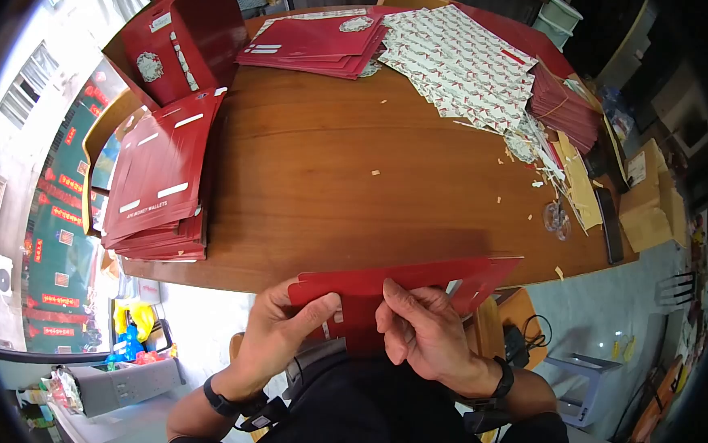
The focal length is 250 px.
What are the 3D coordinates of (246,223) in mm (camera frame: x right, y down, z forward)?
(-148, 2, 318)

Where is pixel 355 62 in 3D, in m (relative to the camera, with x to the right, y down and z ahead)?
(0.004, -0.266, 0.355)

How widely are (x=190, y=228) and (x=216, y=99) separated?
21.8 cm

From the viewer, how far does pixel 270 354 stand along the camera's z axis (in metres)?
0.197

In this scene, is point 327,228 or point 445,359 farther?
point 327,228

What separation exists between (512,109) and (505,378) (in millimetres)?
420

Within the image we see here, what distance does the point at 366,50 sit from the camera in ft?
1.168

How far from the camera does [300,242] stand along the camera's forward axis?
0.309 meters

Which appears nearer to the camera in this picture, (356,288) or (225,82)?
(356,288)

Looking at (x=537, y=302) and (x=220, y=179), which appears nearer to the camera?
(x=220, y=179)

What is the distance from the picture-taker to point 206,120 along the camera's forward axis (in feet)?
1.002

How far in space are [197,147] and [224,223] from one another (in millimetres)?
116

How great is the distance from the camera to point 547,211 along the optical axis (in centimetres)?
30.9

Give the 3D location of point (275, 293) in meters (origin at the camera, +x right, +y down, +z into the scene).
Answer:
(-0.077, 0.071, 0.229)

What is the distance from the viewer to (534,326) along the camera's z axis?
1.720ft

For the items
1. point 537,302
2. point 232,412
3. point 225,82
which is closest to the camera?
point 232,412

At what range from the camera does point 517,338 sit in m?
0.516

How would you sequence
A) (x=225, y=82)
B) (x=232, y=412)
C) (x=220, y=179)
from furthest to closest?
(x=225, y=82) → (x=220, y=179) → (x=232, y=412)

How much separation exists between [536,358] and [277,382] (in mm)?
1004

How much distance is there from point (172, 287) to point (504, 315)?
1487mm

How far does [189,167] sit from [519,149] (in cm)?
51.3

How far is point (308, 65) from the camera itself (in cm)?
36.8

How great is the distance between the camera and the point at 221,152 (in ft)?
1.143
